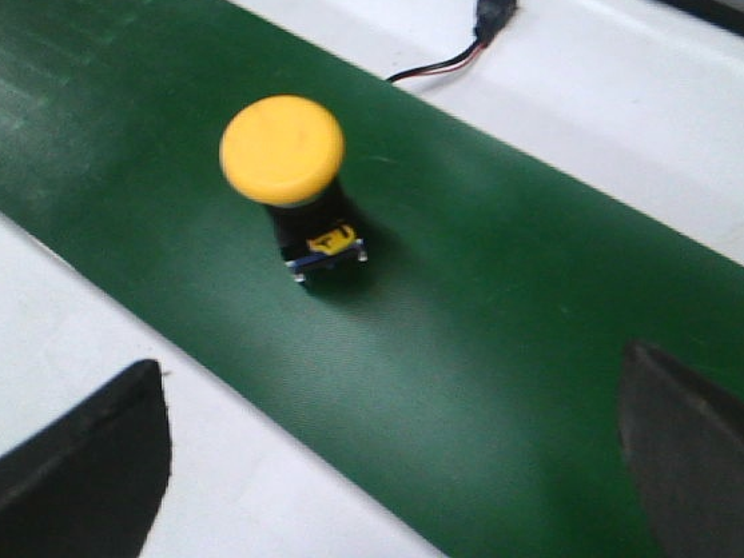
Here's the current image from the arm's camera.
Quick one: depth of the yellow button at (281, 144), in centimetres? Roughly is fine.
~20 centimetres
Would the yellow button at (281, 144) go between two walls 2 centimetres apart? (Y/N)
N
